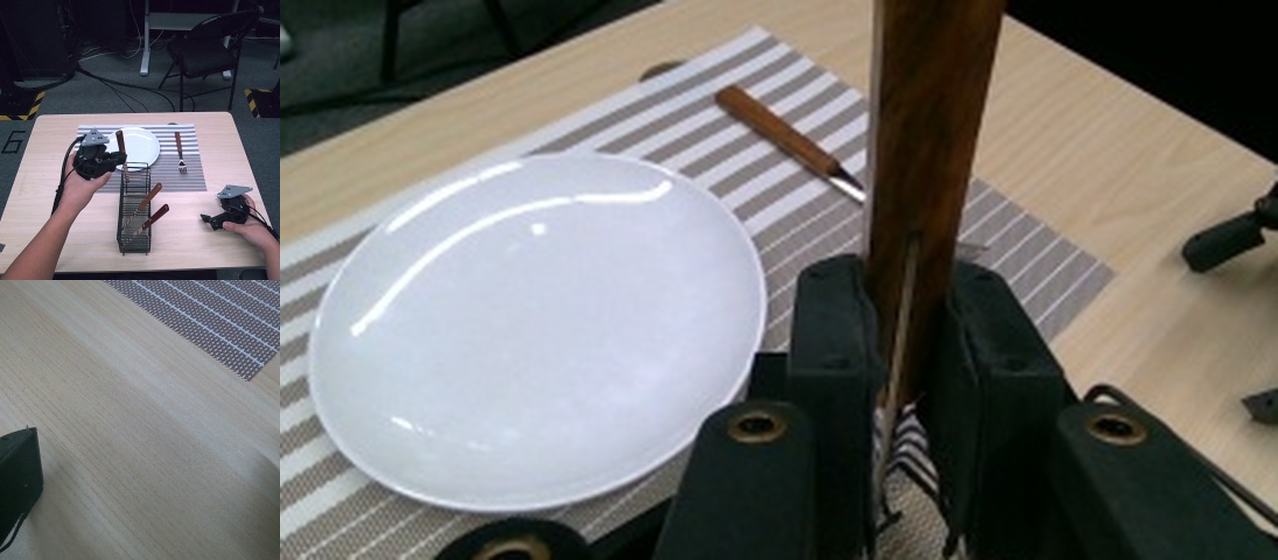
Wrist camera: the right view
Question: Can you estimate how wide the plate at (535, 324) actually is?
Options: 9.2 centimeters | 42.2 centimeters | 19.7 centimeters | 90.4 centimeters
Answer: 19.7 centimeters

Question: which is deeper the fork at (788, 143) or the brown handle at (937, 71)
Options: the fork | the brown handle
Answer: the fork

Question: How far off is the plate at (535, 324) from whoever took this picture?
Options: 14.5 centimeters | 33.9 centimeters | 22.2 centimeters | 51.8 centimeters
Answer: 33.9 centimeters

